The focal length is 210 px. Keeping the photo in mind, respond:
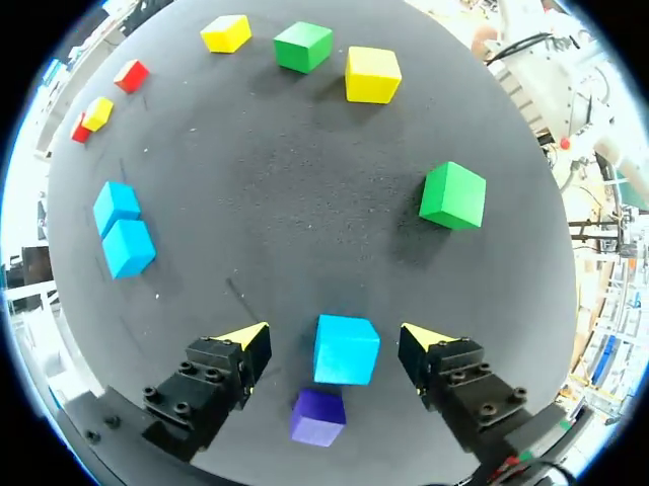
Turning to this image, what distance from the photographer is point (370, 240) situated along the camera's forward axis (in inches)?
4.87

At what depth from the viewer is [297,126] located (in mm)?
119

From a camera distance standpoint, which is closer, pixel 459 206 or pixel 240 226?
pixel 459 206

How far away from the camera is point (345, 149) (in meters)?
0.121

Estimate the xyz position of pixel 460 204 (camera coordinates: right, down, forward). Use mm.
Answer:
(67, -23, 97)

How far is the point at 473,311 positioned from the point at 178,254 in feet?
0.699

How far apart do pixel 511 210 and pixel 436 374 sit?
0.500 feet

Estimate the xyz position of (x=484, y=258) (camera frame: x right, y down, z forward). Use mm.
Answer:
(111, 8, 130)

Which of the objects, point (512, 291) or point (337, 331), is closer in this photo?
point (337, 331)

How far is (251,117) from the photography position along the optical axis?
117 mm

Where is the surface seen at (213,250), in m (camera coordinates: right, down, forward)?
(-0.075, 0.002, 0.118)

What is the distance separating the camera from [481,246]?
5.09 inches

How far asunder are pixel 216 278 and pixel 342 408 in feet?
0.389

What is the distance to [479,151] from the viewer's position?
12.7 cm

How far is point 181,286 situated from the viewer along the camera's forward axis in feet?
0.382

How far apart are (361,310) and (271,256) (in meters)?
0.062

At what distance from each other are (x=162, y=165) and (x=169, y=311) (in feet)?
0.355

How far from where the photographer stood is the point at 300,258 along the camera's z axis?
12.1cm

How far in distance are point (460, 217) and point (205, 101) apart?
0.631 ft

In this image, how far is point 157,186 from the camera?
0.370 ft

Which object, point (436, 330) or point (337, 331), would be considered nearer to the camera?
point (337, 331)
